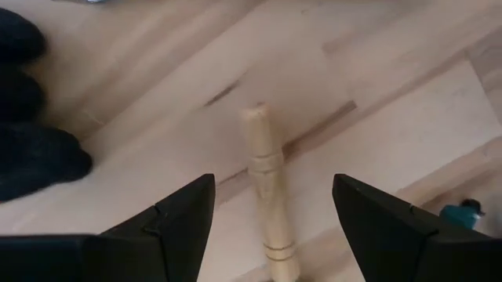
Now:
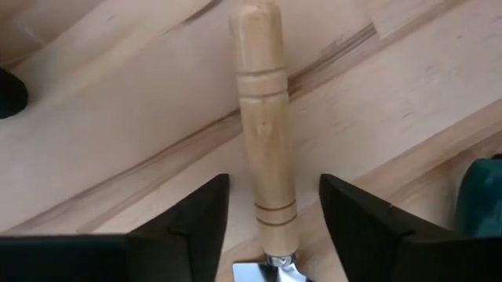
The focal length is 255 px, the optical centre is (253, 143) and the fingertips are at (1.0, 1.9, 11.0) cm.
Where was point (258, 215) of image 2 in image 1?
[266, 251]
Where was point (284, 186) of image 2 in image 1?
[284, 232]
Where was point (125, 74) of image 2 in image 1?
[163, 144]
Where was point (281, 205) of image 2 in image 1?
[283, 246]
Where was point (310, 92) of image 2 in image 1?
[306, 153]
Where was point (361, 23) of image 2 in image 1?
[343, 100]
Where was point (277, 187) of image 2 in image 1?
[279, 233]
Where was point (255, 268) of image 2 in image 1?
out of view
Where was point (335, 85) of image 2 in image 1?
[326, 147]
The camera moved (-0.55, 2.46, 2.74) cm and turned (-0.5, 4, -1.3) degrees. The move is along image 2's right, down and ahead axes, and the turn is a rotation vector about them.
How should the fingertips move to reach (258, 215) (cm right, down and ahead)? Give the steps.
Same point in image 1: (266, 251)
Lens distortion: small
With the camera's turn undone = (266, 251) rotated by (0.5, -4, 1.3) degrees = (246, 248)
Shift in y = 248 - 215 = 33 px
Pixels from centre = 248 - 143 = 105 px
Depth = (focal length * move down - pixels from centre * move ahead) / shift = (255 * 2.46 - 105 * 2.74) / 33 = (627.3 - 287.7) / 33 = 339.6 / 33 = 10.3 cm
Right of the camera = (x - centre x) * depth / focal length = (258 - 253) * 10.3 / 255 = 0.2 cm
Down from the camera = (y - centre y) * depth / focal length = (215 - 143) * 10.3 / 255 = 2.9 cm
Offset = (right, down, depth) - fingertips = (0.2, 2.9, 10.3) - (1.0, 1.9, 11.0) = (-0.8, 1.0, -0.7) cm
Between the fingers? yes
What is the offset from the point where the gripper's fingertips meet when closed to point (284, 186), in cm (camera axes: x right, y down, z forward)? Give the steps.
Same point in image 1: (284, 232)
Lens distortion: small
With the camera's turn undone = (284, 232) rotated by (0.5, -4, 1.3) degrees = (264, 229)
Shift in y = 229 - 186 = 43 px
Pixels from centre = 229 - 143 = 86 px
Depth = (focal length * move down - pixels from centre * move ahead) / shift = (255 * 2.46 - 86 * 2.74) / 43 = (627.3 - 235.64) / 43 = 391.66 / 43 = 9.1 cm
Right of the camera = (x - centre x) * depth / focal length = (284 - 253) * 9.1 / 255 = 1.1 cm
Down from the camera = (y - centre y) * depth / focal length = (186 - 143) * 9.1 / 255 = 1.5 cm
Offset = (right, down, depth) - fingertips = (1.1, 1.5, 9.1) - (1.0, 1.9, 11.0) = (0.1, -0.4, -1.9) cm
Between the fingers? yes
